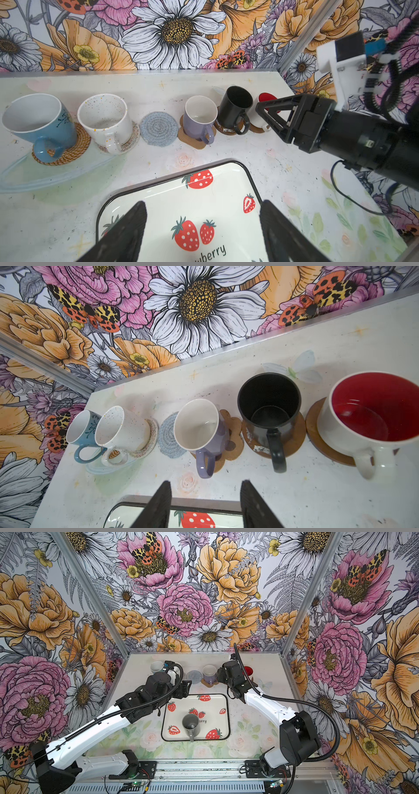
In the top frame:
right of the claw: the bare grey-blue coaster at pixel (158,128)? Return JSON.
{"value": false}
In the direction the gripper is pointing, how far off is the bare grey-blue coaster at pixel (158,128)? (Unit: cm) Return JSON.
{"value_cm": 31.5}
